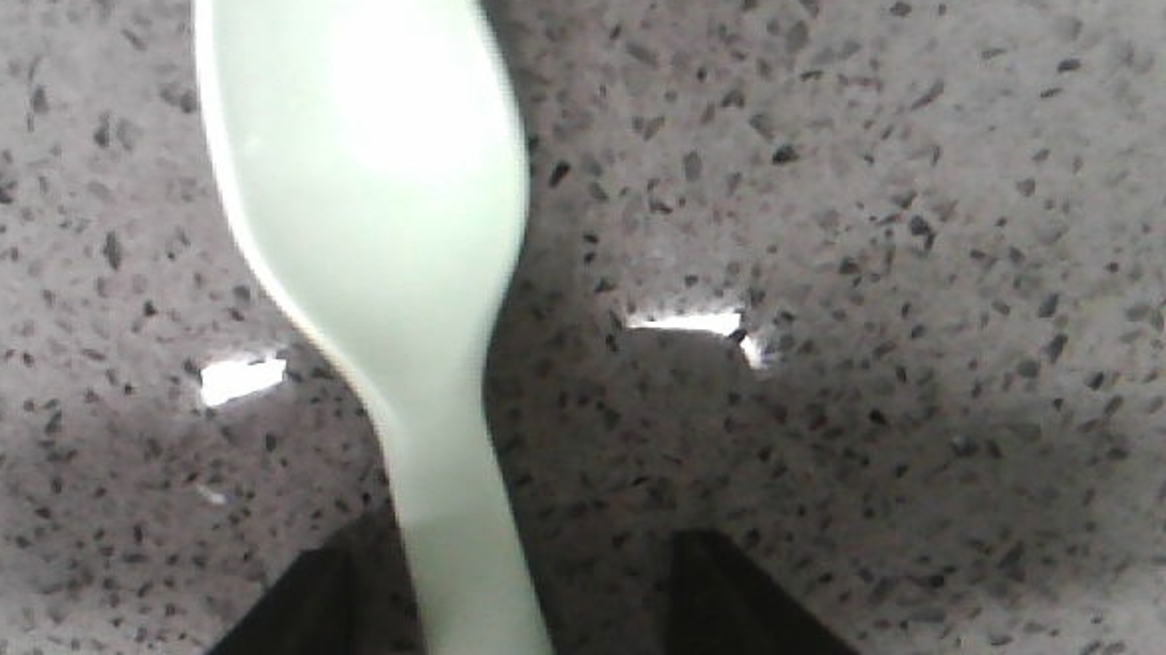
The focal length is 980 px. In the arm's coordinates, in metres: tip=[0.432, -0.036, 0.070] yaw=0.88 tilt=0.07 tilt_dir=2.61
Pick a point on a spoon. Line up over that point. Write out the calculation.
Spoon: pixel (364, 128)
Spot straight below the gripper: (511, 610)
Gap right in the picture ≈ -0.016 m
Gap up in the picture ≈ 0.058 m
Picture right, in the arm's axes = (cos(yaw), sin(yaw)) = (cos(0.88), sin(0.88)) = (0.637, 0.771)
Picture up, in the arm's axes = (-sin(yaw), cos(yaw)) = (-0.771, 0.637)
Move = gap right × picture right + gap up × picture up = -0.016 × (0.637, 0.771) + 0.058 × (-0.771, 0.637) = (-0.055, 0.025) m
New position = tip + move = (0.432, -0.036) + (-0.055, 0.025) = (0.377, -0.011) m
Distance to move = √((-0.055)² + 0.025²) = 0.060 m
Lined up before moving (within 0.02 m)? 0.060 ≥ 0.02, so no
